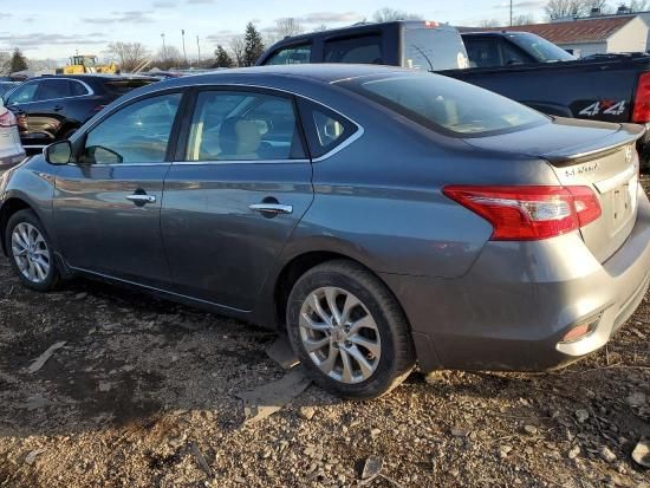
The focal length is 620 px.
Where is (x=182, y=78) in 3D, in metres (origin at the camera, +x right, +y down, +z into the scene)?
(-0.89, -1.03, 3.82)

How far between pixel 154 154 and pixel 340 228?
156 cm

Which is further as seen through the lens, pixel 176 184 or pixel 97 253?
pixel 97 253

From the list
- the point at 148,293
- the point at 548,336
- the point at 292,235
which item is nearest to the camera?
the point at 548,336

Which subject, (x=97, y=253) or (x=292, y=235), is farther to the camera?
(x=97, y=253)

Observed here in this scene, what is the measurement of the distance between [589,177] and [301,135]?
1357mm

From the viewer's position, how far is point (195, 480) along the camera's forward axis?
8.57 ft

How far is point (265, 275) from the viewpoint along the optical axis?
3.25 metres

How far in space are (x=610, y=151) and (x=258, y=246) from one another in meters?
1.75

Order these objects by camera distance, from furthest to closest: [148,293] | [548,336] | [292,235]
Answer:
[148,293] → [292,235] → [548,336]

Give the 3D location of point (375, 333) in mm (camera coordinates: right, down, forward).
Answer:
(237, 424, 2938)

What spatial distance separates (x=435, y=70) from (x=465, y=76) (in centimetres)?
71

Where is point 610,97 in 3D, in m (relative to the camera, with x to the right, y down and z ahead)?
(2.65, -1.36, 5.77)

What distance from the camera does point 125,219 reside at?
12.8 ft

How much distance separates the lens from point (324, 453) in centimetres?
275

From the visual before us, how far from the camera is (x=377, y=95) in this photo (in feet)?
10.2

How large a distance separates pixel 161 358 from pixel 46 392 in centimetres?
64

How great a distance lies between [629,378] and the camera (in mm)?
3155

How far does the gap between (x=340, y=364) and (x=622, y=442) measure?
1.29m

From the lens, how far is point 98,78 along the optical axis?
33.3 feet

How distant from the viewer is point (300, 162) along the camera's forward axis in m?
3.07

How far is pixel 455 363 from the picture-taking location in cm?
279

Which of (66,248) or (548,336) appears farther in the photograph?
(66,248)
